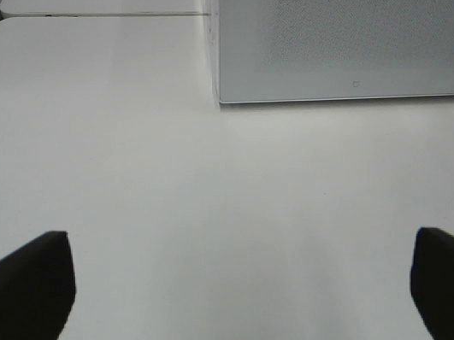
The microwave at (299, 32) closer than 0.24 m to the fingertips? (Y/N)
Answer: N
